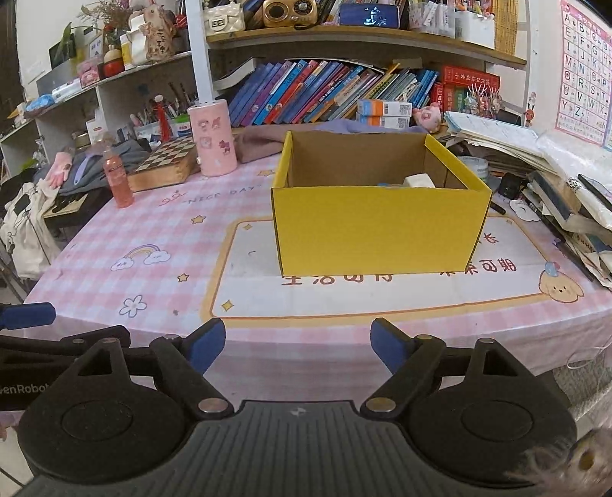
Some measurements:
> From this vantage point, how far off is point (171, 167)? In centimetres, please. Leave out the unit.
57.5
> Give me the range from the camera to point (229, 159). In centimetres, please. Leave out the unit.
60.7
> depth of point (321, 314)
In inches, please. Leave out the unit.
11.9
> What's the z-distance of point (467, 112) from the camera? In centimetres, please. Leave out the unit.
65.7
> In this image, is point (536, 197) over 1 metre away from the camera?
no
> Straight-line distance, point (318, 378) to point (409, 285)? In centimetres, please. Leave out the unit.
15.2
